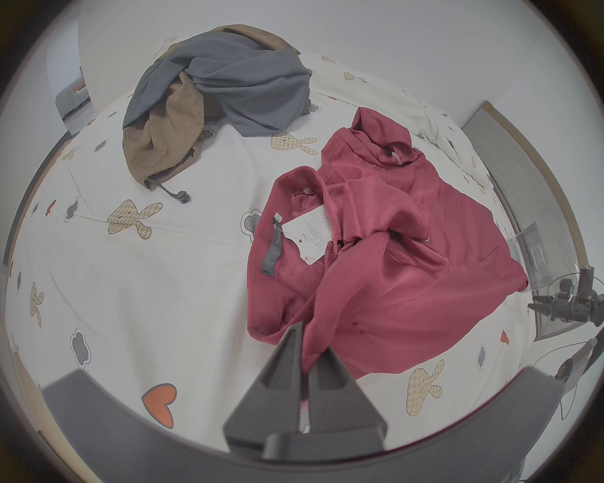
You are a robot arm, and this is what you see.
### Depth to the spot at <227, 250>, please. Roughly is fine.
Estimated at 15cm.

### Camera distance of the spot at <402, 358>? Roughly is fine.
Depth: 12cm.

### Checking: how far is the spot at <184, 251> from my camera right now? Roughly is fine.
It's 14cm away.

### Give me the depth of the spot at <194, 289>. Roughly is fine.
That's 13cm.

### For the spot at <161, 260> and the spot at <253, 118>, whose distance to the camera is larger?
The spot at <253, 118> lies farther out.

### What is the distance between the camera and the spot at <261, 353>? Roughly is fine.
I'd estimate 12cm.

